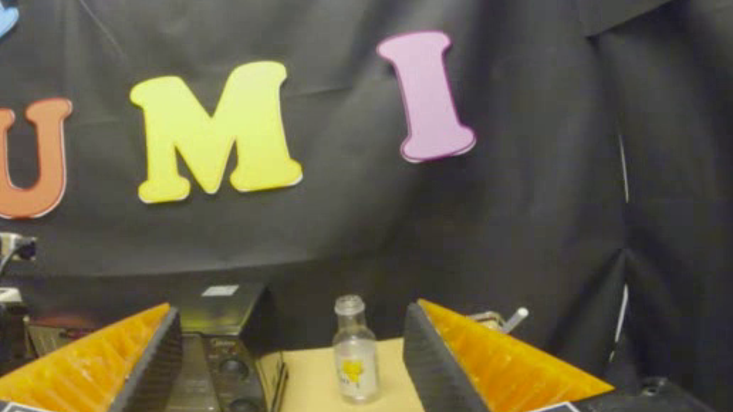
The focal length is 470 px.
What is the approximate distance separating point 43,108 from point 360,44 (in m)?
0.748

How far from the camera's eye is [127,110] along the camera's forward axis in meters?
0.870

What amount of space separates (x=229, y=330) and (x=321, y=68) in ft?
2.105

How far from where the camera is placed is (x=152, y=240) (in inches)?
35.13

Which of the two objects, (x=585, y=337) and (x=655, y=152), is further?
(x=585, y=337)

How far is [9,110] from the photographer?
31.79 inches

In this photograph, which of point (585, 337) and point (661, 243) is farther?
point (585, 337)

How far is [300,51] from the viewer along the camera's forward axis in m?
0.915

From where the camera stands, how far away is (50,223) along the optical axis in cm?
85.4

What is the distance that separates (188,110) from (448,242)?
63.5 centimetres

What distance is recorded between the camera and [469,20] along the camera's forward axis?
0.909m

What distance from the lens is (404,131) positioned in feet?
3.063

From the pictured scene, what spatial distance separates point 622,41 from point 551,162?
0.333 m

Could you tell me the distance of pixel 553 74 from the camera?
0.920m

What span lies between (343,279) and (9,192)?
2.634ft

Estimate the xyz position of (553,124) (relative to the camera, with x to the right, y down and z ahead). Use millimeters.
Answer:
(416, -185, 932)

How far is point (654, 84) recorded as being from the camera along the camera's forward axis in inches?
28.83

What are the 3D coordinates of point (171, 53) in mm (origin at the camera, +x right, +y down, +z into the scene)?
(-422, -371, 874)

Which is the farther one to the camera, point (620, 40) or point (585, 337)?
point (585, 337)

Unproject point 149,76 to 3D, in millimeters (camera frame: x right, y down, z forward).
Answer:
(-467, -312, 869)

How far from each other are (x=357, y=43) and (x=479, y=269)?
0.611 metres
